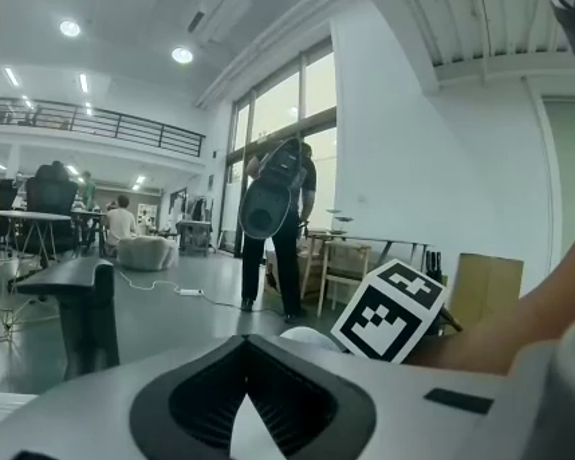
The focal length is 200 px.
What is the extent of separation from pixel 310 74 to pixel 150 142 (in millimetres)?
4453

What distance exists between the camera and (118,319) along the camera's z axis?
94.9 centimetres

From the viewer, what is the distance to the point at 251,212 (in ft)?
5.109

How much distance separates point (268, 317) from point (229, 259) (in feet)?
9.107

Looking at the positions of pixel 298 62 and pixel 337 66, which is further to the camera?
pixel 298 62

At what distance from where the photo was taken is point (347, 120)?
2632 mm

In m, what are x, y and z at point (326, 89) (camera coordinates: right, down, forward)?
(0.776, -2.462, 3.269)

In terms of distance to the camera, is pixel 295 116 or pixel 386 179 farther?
pixel 295 116

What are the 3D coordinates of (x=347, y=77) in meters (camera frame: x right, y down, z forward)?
(0.962, -2.189, 2.611)

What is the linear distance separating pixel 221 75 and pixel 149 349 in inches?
231.66

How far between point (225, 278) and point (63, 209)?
2.056 meters

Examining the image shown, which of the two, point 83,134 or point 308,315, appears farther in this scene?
point 83,134

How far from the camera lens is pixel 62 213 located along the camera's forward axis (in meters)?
1.127

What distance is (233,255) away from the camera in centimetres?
465.9

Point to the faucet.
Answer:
(83, 303)

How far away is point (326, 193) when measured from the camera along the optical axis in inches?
124.61

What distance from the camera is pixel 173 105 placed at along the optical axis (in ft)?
16.335

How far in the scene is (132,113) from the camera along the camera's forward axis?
4181 millimetres
